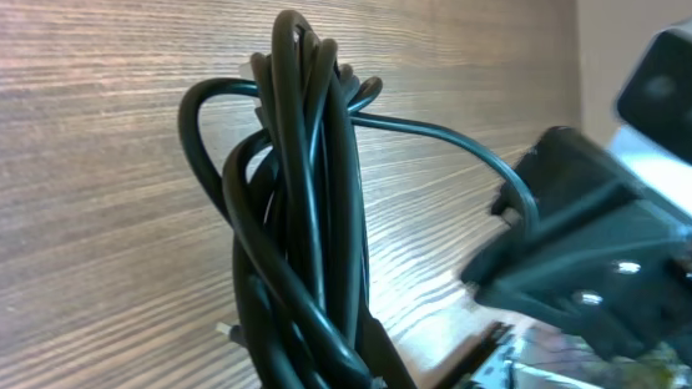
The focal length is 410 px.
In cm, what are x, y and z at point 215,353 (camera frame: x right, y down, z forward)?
(-8.8, 10.6, 26.8)

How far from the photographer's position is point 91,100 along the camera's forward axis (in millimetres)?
214

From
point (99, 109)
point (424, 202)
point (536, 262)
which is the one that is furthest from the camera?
point (424, 202)

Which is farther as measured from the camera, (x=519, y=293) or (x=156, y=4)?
(x=156, y=4)

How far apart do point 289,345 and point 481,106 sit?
0.48m

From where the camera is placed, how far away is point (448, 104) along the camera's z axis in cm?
45.1

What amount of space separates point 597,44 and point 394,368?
85.5 cm

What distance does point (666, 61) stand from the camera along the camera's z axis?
14.8 cm

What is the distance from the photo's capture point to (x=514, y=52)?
559 mm

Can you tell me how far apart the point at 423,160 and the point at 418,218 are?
0.06 m

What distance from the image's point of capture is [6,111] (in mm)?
190

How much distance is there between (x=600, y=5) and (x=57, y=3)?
0.82m

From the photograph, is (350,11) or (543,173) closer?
(543,173)

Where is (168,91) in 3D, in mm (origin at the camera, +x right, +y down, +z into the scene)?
(-107, -62, 242)

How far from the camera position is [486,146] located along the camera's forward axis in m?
0.52

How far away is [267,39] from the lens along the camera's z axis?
28.8cm

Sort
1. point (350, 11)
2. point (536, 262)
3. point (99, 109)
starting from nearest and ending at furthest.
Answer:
point (536, 262) < point (99, 109) < point (350, 11)

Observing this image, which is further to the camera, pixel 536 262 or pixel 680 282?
pixel 680 282

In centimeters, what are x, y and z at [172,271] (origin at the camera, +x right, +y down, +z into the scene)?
(-10.7, 4.7, 24.7)

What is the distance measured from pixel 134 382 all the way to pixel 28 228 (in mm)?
105

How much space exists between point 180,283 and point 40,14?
0.16m

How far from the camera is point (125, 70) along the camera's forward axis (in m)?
0.23

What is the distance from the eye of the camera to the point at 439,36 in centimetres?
43.5
